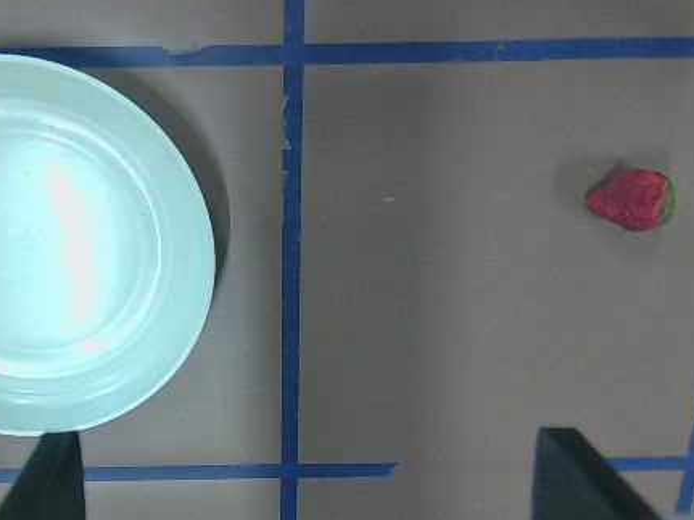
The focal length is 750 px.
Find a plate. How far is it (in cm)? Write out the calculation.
Pixel: (12, 242)
Edges: (12, 55), (12, 433)
Size in pixels = 433 - 55 = 378 px
Physical size ≈ 19.6 cm
Distance = focal length * physical size / size in pixels = 750 * 19.6 / 378 = 38.9 cm
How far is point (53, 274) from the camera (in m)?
0.392
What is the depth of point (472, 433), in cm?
43.4
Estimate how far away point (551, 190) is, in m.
0.386
